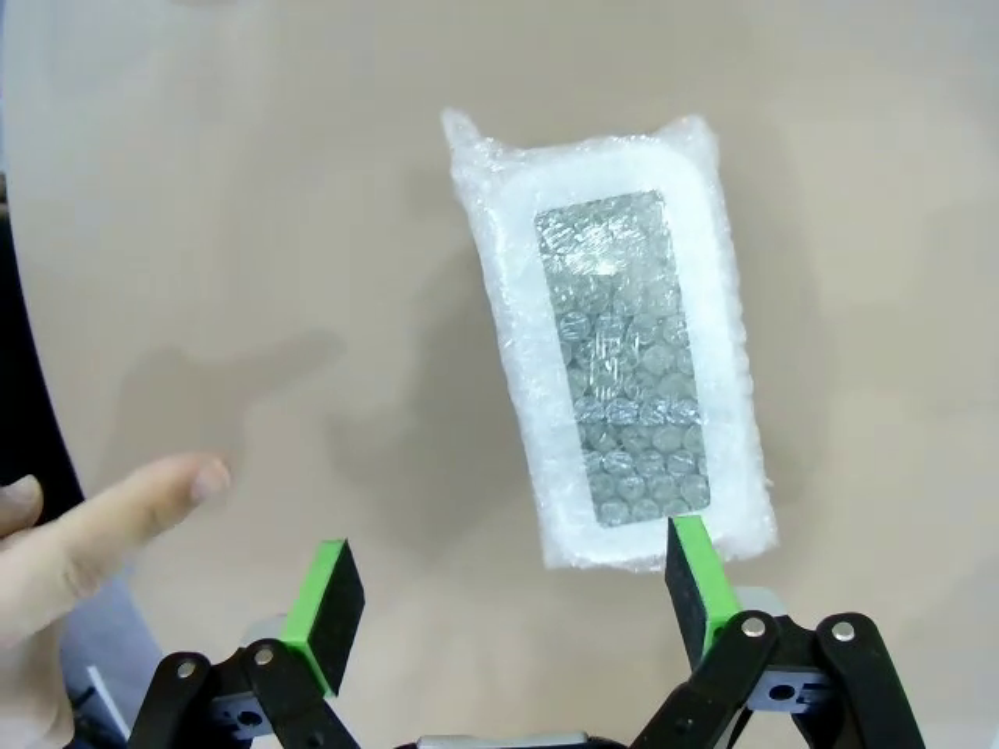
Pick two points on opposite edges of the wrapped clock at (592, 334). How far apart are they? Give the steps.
True size ≈ 8.0 cm
Edges: (499, 350), (741, 310)
Size in pixels = √((741 - 499)² + (350 - 310)²) = 245 px
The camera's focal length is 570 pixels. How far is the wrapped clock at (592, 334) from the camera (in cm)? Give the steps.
Depth = focal length × true size / size in pixels = 570 × 8.0 / 245 = 18.6 cm
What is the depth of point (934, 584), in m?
0.239
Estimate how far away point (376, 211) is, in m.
0.228
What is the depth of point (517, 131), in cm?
21.4
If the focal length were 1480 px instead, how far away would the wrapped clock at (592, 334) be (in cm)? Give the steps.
Depth = focal length × true size / size in pixels = 1480 × 8.0 / 245 = 48.3 cm
